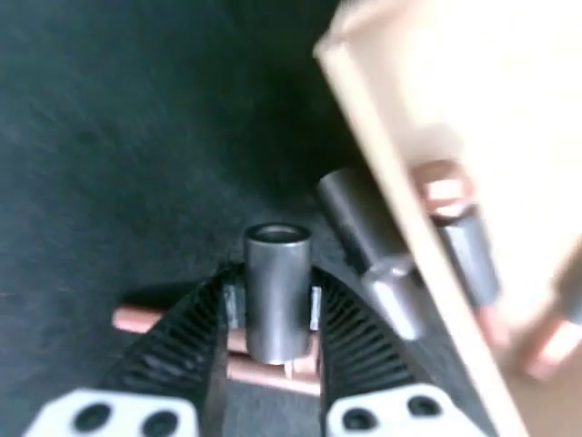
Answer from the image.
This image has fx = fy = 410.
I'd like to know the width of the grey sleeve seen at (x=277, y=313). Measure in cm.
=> I'd put it at 1.9cm.
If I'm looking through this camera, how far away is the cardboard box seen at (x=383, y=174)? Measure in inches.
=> Looks like 4.4in.
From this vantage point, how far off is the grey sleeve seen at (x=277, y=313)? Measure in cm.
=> About 11.8cm from the camera.
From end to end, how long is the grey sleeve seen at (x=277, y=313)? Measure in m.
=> That's around 0.042m.
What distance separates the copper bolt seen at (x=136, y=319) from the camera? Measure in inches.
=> 6.2in, roughly.
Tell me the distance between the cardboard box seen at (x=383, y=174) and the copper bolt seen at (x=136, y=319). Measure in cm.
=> About 10.8cm, straight-line.
